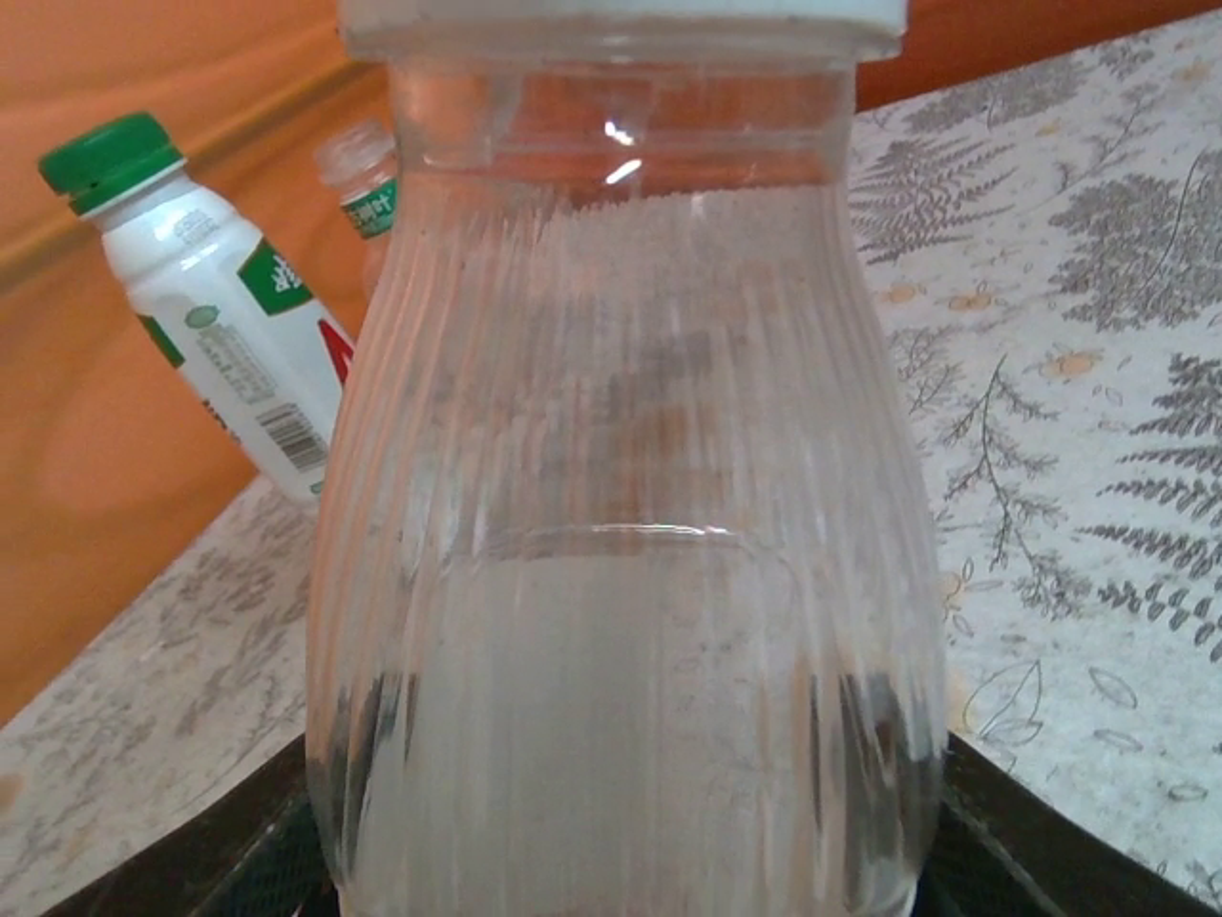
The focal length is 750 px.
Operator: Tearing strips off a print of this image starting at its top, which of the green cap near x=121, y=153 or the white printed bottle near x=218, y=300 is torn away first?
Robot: the green cap
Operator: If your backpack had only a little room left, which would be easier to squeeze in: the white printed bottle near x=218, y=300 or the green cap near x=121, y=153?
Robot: the green cap
